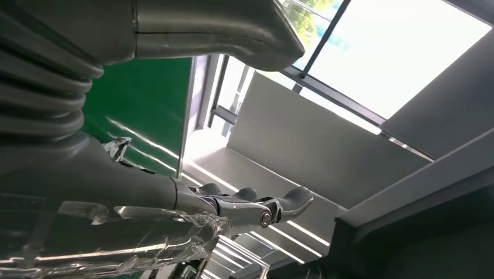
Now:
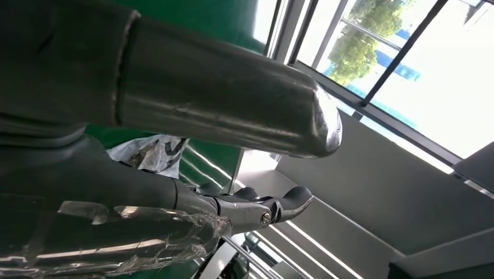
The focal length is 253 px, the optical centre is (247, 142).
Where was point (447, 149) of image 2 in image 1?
[374, 112]
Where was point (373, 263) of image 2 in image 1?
[321, 219]
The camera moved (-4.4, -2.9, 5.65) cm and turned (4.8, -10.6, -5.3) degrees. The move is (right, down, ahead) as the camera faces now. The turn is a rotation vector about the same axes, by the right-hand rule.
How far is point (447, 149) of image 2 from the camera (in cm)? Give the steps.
Same point in image 1: (374, 112)
Lens distortion: small
Without the rotation = (374, 112) rotated by (-4.8, 10.6, 5.3) degrees = (440, 147)
Shift in x = 440 - 447 = -7 px, too small to triangulate
Estimated depth ≈ 271.2 cm
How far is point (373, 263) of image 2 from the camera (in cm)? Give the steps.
Same point in image 1: (321, 219)
Lens distortion: small
Without the rotation = (321, 219) rotated by (-4.8, 10.6, 5.3) degrees = (369, 259)
Shift in x = 369 - 373 = -4 px, too small to triangulate
Estimated depth ≈ 363.8 cm
